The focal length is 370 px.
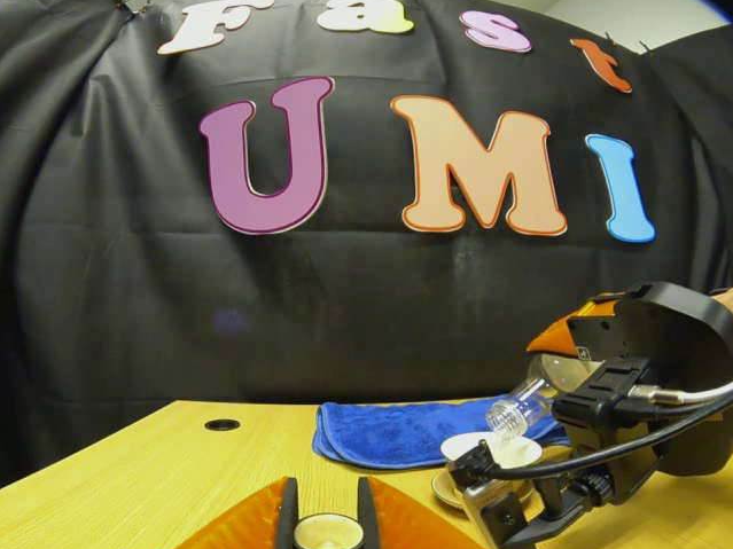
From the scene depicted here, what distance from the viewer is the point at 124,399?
53.9cm

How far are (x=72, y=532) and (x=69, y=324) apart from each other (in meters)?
0.49

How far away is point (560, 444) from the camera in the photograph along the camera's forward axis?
14.20 inches

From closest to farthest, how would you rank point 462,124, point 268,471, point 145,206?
1. point 268,471
2. point 145,206
3. point 462,124

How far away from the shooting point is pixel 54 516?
0.475 feet

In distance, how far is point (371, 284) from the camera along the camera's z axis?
631mm

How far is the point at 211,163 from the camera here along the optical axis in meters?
0.63

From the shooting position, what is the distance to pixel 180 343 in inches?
23.56

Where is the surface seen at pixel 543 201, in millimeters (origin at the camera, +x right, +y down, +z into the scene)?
(357, -177, 672)

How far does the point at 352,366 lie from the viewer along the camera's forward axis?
62.8cm

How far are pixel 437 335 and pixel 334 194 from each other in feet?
1.10

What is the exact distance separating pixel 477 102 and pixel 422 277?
0.46 meters

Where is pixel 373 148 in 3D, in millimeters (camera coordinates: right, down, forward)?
(18, -268, 650)

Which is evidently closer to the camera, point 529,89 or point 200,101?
point 200,101

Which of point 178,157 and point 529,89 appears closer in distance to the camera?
point 178,157

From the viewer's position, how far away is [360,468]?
1.099ft

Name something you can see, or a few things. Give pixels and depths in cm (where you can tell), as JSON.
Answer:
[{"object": "wooden table", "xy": [111, 508], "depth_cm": 18.7}, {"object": "folded blue cloth", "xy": [387, 431], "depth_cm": 38.8}, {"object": "teacup lid", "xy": [329, 536]}]

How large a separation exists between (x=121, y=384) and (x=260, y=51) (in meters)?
0.86
